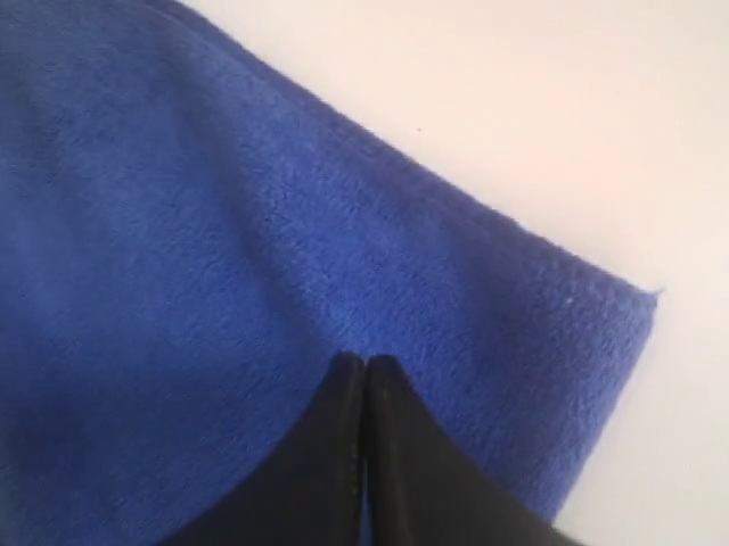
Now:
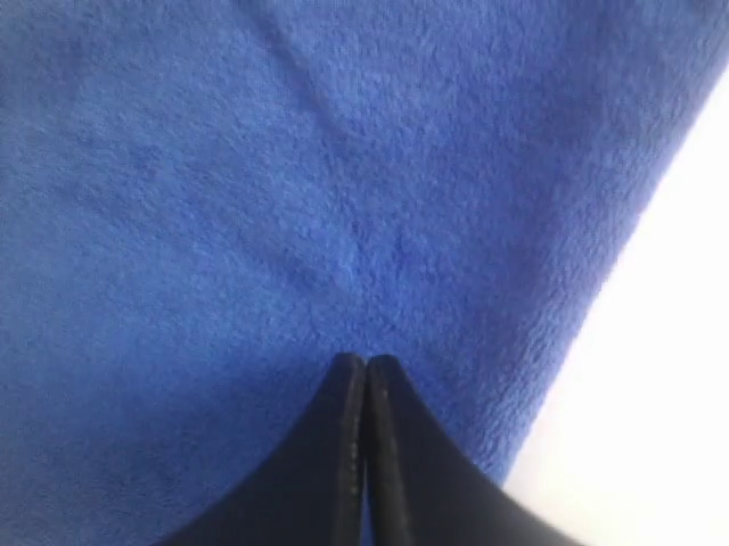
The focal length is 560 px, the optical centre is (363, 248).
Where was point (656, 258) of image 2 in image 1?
out of view
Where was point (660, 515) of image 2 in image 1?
out of view
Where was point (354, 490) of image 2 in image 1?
on the gripper
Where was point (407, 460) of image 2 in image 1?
on the gripper
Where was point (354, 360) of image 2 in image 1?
on the gripper
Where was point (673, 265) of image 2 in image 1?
out of view
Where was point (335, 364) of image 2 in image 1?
on the gripper
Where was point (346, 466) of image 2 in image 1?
on the gripper
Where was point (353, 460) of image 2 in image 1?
on the gripper
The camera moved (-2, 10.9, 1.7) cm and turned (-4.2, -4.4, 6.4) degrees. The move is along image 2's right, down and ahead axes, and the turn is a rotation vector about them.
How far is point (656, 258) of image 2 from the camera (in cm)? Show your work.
In image 1: out of view, so can't triangulate
Depth by eye ≈ 12.9 cm
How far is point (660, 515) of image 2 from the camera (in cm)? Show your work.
In image 1: out of view, so can't triangulate
Depth by eye ≈ 12.7 cm
